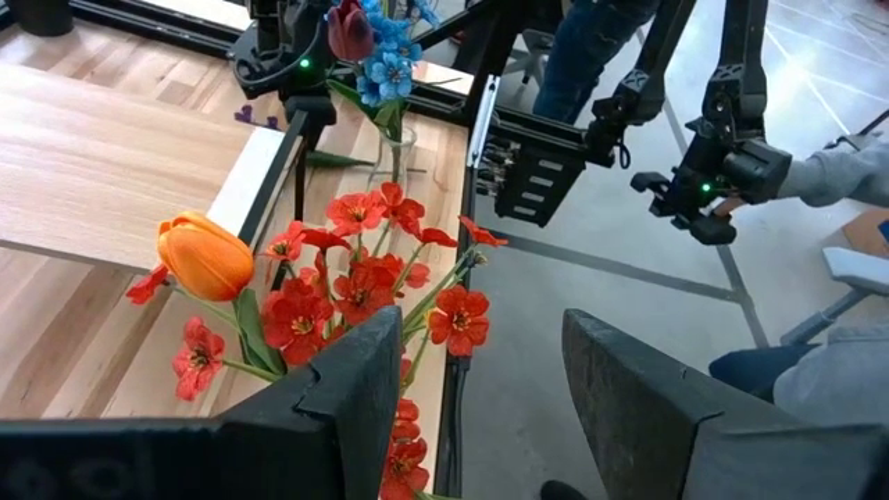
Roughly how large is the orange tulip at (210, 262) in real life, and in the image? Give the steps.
Real span ≈ 4.3 cm
Endpoints: (159, 228), (244, 285)
Apparent span = √((244 - 159)² + (285 - 228)²) = 102 px
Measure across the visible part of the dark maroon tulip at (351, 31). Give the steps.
Real span ≈ 3.8 cm
Endpoints: (328, 31), (371, 31)
Apparent span = 371 - 328 = 43 px
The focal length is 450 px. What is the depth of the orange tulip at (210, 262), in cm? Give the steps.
Depth = focal length × real span / apparent span = 450 × 4.3 / 102 = 19.0 cm
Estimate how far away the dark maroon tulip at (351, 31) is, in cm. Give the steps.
Depth = focal length × real span / apparent span = 450 × 3.8 / 43 = 39.8 cm
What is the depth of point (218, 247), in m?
0.200
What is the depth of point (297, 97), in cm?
56.5
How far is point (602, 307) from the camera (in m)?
1.735
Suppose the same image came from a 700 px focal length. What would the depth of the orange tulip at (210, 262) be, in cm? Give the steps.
Depth = focal length × real span / apparent span = 700 × 4.3 / 102 = 29.5 cm
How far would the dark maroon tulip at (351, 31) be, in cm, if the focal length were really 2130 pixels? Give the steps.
Depth = focal length × real span / apparent span = 2130 × 3.8 / 43 = 188.2 cm
